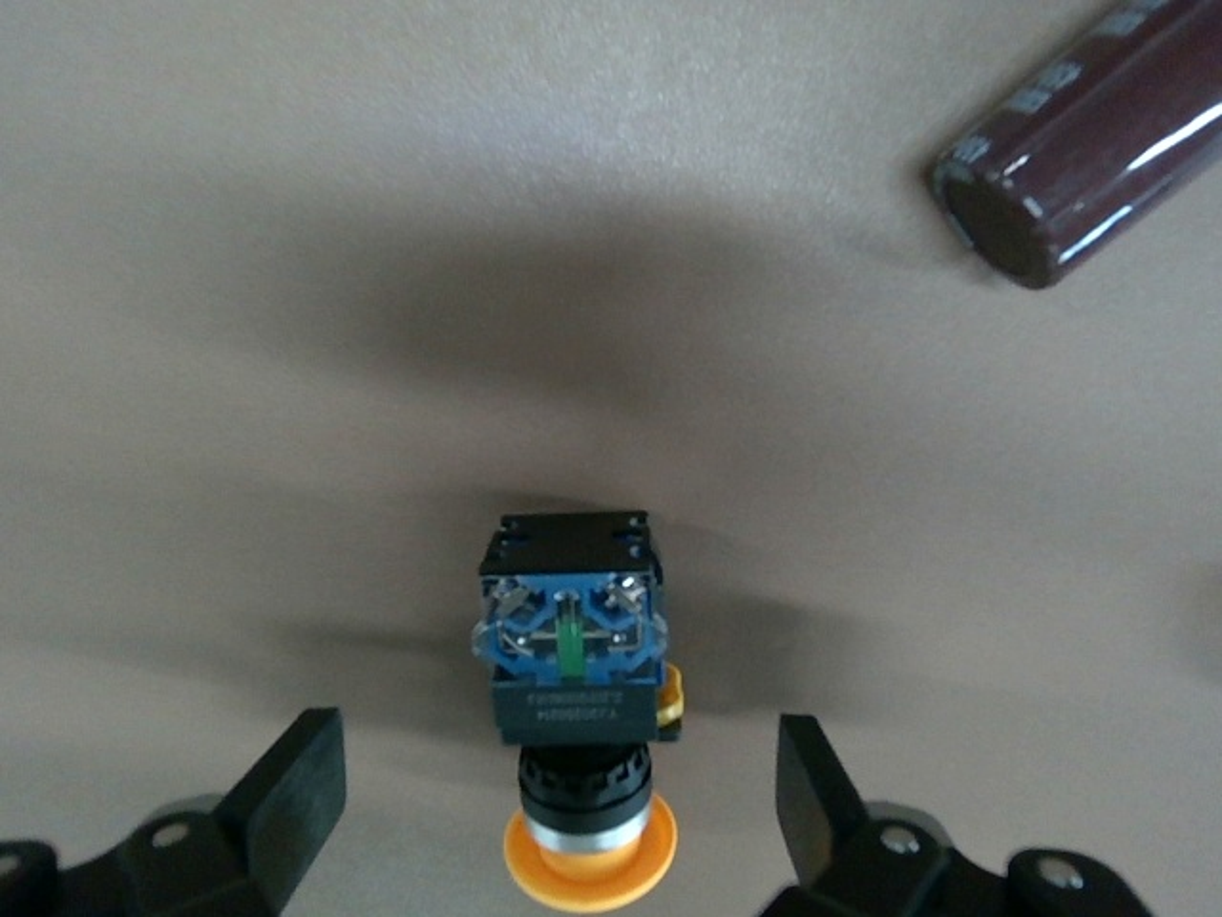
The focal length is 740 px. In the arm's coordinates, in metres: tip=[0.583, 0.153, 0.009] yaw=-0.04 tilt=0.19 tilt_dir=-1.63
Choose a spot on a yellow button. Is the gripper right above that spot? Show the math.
Yellow button: at (573, 717)
Spot straight below the gripper: (567, 730)
Gap right in the picture ≈ 0.002 m
Gap up in the picture ≈ 0.015 m
Picture right, in the arm's axes = (cos(yaw), sin(yaw)) = (cos(-0.04), sin(-0.04)) = (0.999, -0.040)
Picture up, in the arm's axes = (-sin(yaw), cos(yaw)) = (0.040, 0.999)
Move = gap right × picture right + gap up × picture up = 0.002 × (0.999, -0.040) + 0.015 × (0.040, 0.999) = (0.003, 0.015) m
New position = tip + move = (0.583, 0.153) + (0.003, 0.015) = (0.586, 0.168) m
Distance to move = √(0.003² + 0.015²) = 0.015 m
Lined up (within 0.02 m)? 0.015 < 0.02, so yes
